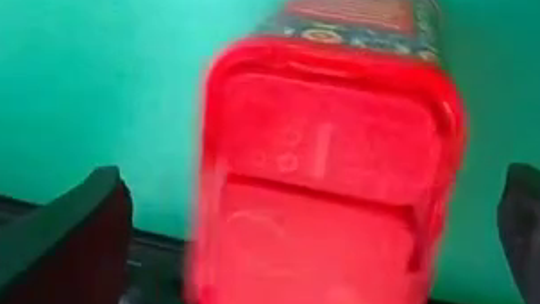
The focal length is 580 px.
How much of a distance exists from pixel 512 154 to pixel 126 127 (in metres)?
0.14

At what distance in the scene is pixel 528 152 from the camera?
0.625ft

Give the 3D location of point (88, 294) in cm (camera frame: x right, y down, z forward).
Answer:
(-2.6, 2.1, 8.6)

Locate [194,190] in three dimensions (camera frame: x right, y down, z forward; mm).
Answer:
(-30, 15, 227)

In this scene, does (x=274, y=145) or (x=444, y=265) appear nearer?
(x=274, y=145)

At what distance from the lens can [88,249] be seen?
85 mm

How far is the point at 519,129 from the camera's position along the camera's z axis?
0.615ft

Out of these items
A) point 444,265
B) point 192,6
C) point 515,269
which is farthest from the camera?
point 444,265

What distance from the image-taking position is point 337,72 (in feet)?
0.34

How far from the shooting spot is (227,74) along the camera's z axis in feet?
0.35

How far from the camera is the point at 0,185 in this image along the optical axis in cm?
24.8

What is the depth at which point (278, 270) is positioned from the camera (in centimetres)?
12.3

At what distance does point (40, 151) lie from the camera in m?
0.23

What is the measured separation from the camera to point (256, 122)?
4.26 inches

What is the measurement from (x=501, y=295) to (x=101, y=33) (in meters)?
0.17

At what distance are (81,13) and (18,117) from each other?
0.06 m

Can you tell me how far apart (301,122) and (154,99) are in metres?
0.12

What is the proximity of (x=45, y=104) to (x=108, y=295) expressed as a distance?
150mm

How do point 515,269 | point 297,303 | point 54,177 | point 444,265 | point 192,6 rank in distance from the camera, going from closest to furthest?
point 515,269
point 297,303
point 192,6
point 444,265
point 54,177

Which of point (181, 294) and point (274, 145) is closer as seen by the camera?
point (274, 145)

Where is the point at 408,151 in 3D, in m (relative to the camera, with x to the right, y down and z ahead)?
(0.025, 0.000, 0.106)

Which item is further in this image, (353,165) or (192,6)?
(192,6)

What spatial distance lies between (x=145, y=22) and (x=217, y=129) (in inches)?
4.00
